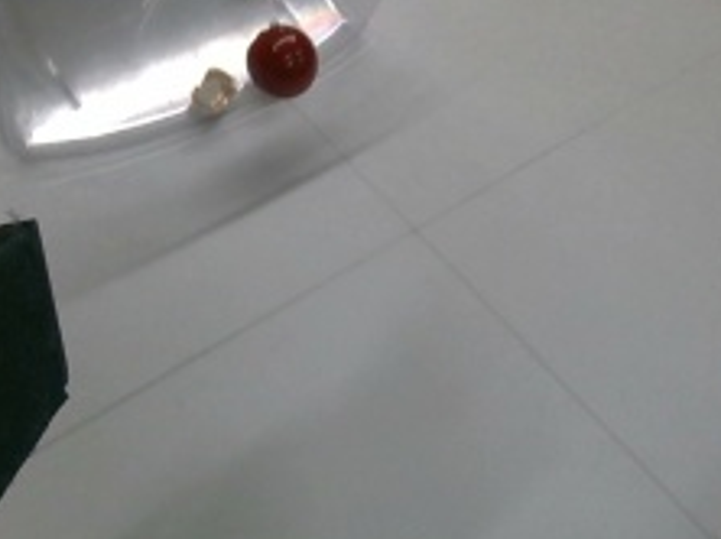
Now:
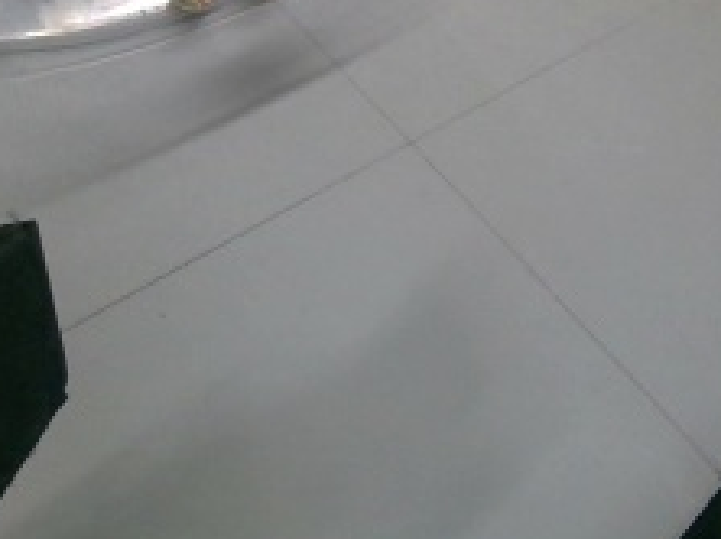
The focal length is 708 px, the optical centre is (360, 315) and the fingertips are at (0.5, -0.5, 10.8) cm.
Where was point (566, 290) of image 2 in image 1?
[564, 368]
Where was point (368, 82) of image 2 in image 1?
[374, 173]
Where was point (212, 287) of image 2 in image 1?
[226, 374]
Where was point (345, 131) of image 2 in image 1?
[353, 221]
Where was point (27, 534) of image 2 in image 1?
out of view
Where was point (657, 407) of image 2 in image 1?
[656, 483]
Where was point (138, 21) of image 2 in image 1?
[160, 124]
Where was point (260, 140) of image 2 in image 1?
[272, 232]
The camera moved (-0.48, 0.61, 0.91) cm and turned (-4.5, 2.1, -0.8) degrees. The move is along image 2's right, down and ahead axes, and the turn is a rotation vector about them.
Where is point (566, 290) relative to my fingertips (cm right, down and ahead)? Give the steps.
Match in image 1: (564, 368)
Lens distortion: small
Without the rotation = (564, 368) rotated by (4.5, -2.1, 0.8) degrees = (535, 315)
Shift in x = 535 − 566 = -31 px
Pixels from centre = 535 − 360 = 175 px
Depth = (focal length × move right − pixels from centre × move ahead) / shift = (708 × (-0.48) − 175 × 0.91) / (-31) = (-339.84 − 159.25) / (-31) = -499.09 / (-31) = 16.1 cm
Right of the camera = (x − centre x) × depth / focal length = (566 − 360) × 16.1 / 708 = 4.7 cm
Down from the camera = (y − centre y) × depth / focal length = (290 − 315) × 16.1 / 708 = -0.6 cm
Offset = (right, down, depth) − fingertips = (4.7, -0.6, 16.1) − (0.5, -0.5, 10.8) = (4.2, -0.1, 5.3) cm
If I closed now, would that point be between the fingertips? no
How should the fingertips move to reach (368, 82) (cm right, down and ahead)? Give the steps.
Match in image 1: (374, 173)
Lens distortion: small
Without the rotation = (374, 173) rotated by (4.5, -2.1, 0.8) degrees = (350, 114)
Shift in y = 114 − 82 = 32 px
Pixels from centre = 114 − 315 = -201 px
Depth = (focal length × move down − pixels from centre × move ahead) / shift = (708 × 0.61 − (-201) × 0.91) / 32 = (431.88 − (-182.91)) / 32 = 614.79 / 32 = 19.2 cm
Right of the camera = (x − centre x) × depth / focal length = (368 − 360) × 19.2 / 708 = 0.2 cm
Down from the camera = (y − centre y) × depth / focal length = (82 − 315) × 19.2 / 708 = -6.3 cm
Offset = (right, down, depth) − fingertips = (0.2, -6.3, 19.2) − (0.5, -0.5, 10.8) = (-0.3, -5.8, 8.4) cm
If I closed now, would that point be between the fingertips? no
